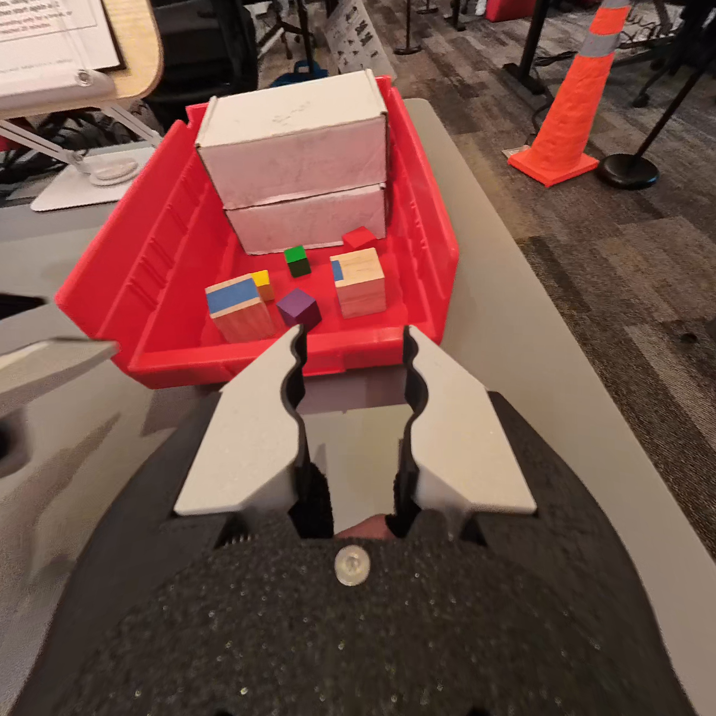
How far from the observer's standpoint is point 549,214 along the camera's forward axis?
132.0cm

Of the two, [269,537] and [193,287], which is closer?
[269,537]

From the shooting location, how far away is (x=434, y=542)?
52 millimetres

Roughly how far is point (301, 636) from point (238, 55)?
1.89 m

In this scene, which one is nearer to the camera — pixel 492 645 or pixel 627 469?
pixel 492 645

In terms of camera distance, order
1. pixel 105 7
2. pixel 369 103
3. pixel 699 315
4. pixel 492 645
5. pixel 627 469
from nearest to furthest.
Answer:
1. pixel 492 645
2. pixel 627 469
3. pixel 369 103
4. pixel 105 7
5. pixel 699 315

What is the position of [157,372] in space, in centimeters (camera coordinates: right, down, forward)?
(-13.0, 0.9, 19.4)

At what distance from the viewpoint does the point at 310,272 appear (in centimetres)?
30.0

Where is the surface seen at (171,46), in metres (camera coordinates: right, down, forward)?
(-0.771, -1.290, 1.243)

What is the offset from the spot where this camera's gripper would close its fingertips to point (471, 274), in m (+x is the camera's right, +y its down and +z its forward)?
(0.107, -0.064, 0.131)

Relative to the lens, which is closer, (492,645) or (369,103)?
(492,645)

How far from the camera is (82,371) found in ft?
0.47

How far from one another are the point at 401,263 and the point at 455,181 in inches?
7.20

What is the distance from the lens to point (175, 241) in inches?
10.02

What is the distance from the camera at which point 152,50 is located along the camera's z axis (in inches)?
12.40

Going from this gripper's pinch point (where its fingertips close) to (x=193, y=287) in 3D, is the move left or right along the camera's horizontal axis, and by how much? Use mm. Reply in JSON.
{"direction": "left", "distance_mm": 144}

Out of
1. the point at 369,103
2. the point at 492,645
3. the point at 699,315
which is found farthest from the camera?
the point at 699,315

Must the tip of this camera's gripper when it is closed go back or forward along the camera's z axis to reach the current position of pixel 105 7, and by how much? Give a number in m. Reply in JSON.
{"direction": "forward", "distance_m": 0.147}

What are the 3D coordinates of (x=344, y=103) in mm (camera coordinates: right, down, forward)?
(-12, -215, 254)

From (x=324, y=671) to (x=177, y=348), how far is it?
0.24 metres

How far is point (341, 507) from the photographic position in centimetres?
18.5

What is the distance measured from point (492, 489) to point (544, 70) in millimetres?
3291

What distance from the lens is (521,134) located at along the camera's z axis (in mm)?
1714

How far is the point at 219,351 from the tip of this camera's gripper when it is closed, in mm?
97

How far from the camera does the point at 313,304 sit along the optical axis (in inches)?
9.80

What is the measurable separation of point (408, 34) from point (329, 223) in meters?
3.64

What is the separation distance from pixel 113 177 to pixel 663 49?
325.7cm
